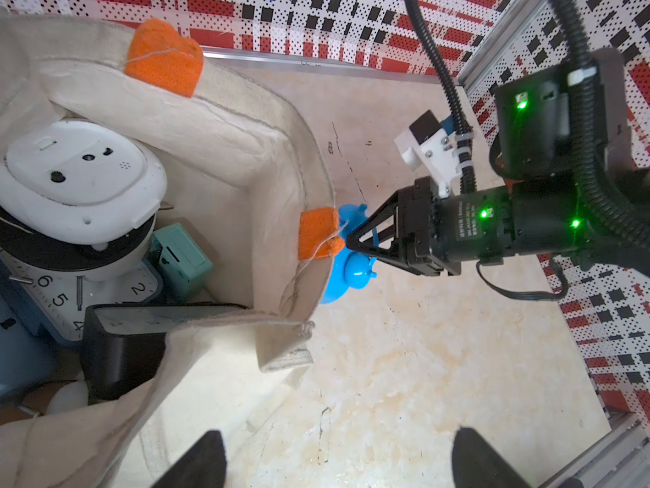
> Suppose another picture is butted against this photo's right edge. Is the white round clock at (75, 175) nearer that shared border than the opposite edge? Format: JSON
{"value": "no"}
> If I push the cream canvas bag at (227, 129) from its left side, will it move toward the centre or away from the centre of the photo? Format: JSON
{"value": "toward the centre"}
> If you swept your gaze across the photo from one side edge to the other, which edge, left or right, should you start from to reach the white round clock at (75, 175) as early as possible? Format: JSON
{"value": "left"}
